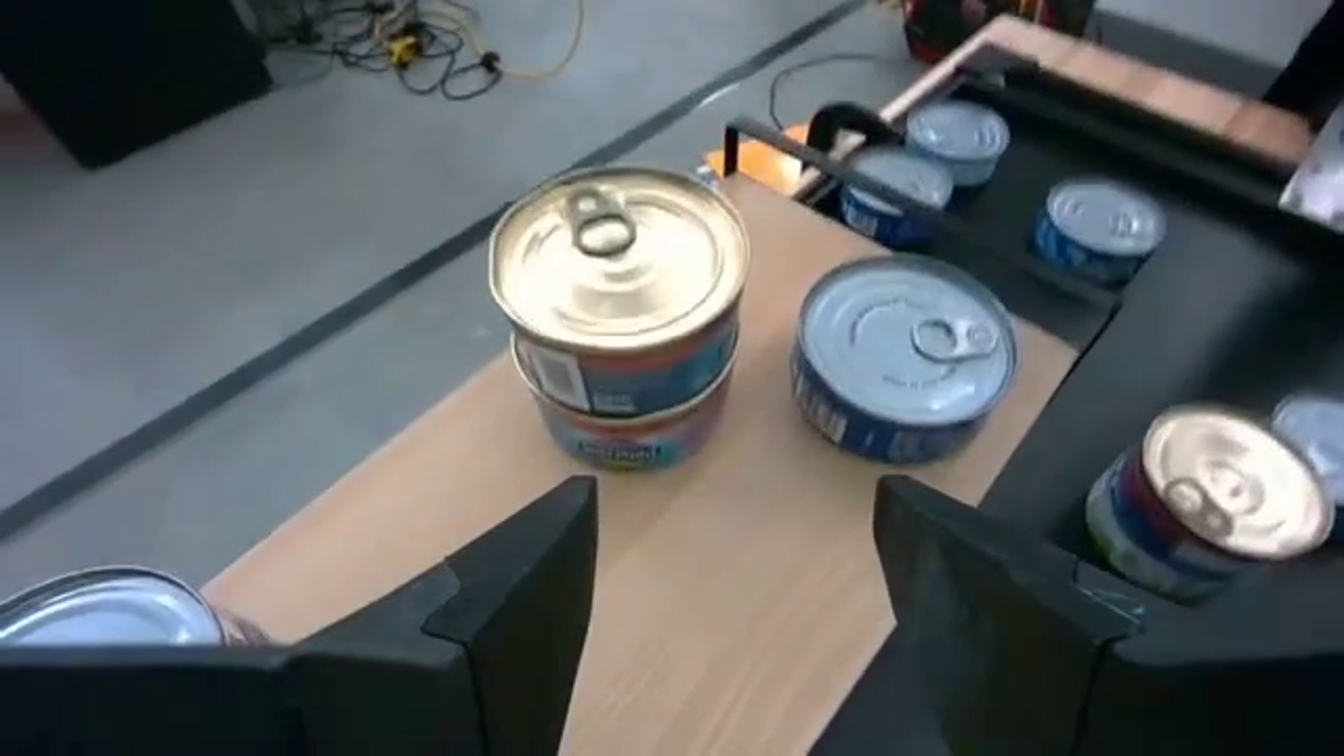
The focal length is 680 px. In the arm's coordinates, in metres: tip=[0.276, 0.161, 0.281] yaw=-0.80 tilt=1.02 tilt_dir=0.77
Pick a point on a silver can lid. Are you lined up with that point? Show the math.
Silver can lid: at (908, 343)
Spot straight below the gripper: (713, 710)
Offset right in the image: about 0.080 m
Offset up in the image: about 0.125 m
Image right, in the arm's axes = (cos(yaw), sin(yaw)) = (cos(-0.80), sin(-0.80)) = (0.697, -0.717)
Image up, in the arm's axes = (-sin(yaw), cos(yaw)) = (0.717, 0.697)
Move = offset right * image right + offset up * image up = 0.080 * (0.697, -0.717) + 0.125 * (0.717, 0.697) = (0.145, 0.030) m
New position = tip + move = (0.276, 0.161) + (0.145, 0.030) = (0.421, 0.191) m
Length of the move = sqrt(0.145^2 + 0.030^2) = 0.148 m
Lined up (within 0.02 m)? 0.148 >= 0.02, so no
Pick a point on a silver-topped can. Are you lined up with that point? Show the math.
Silver-topped can: at (618, 244)
Spot straight below the gripper: (713, 710)
Offset right in the image: about -0.030 m
Offset up in the image: about 0.127 m
Image right, in the arm's axes = (cos(yaw), sin(yaw)) = (cos(-0.80), sin(-0.80)) = (0.697, -0.717)
Image up, in the arm's axes = (-sin(yaw), cos(yaw)) = (0.717, 0.697)
Move = offset right * image right + offset up * image up = -0.030 * (0.697, -0.717) + 0.127 * (0.717, 0.697) = (0.070, 0.110) m
New position = tip + move = (0.276, 0.161) + (0.070, 0.110) = (0.346, 0.271) m
Length of the move = sqrt(0.070^2 + 0.110^2) = 0.130 m
Lined up (within 0.02 m)? 0.130 >= 0.02, so no
